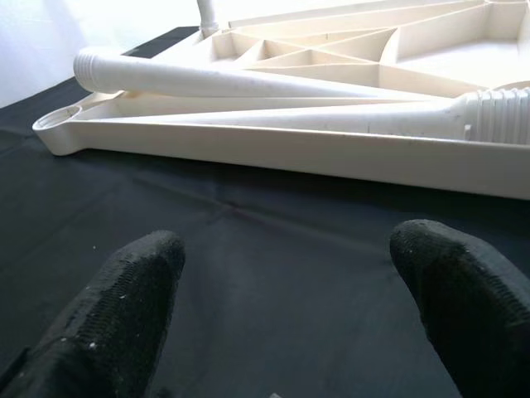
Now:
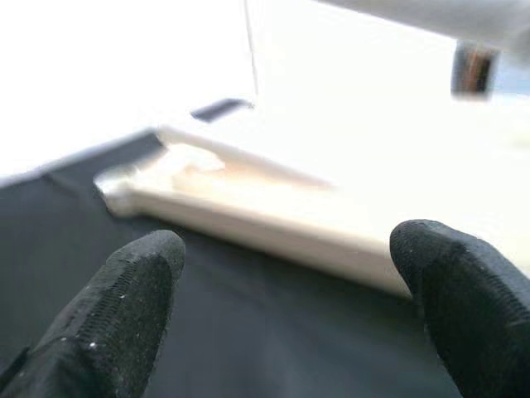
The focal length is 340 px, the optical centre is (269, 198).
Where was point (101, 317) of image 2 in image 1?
on the gripper
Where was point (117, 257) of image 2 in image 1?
on the gripper
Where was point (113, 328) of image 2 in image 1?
on the gripper
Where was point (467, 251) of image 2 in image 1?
on the gripper
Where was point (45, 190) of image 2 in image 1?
out of view
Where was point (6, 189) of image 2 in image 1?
out of view
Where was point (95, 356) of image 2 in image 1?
on the gripper
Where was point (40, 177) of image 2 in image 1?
out of view
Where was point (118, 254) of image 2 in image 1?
on the gripper
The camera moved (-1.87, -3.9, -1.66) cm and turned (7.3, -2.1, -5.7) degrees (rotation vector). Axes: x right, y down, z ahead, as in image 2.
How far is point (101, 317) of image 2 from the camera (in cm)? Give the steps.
In image 1: it moves with the camera, so can't triangulate
Estimated depth ≈ 6.1 cm
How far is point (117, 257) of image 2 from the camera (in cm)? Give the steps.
In image 1: it moves with the camera, so can't triangulate
Estimated depth ≈ 7.7 cm
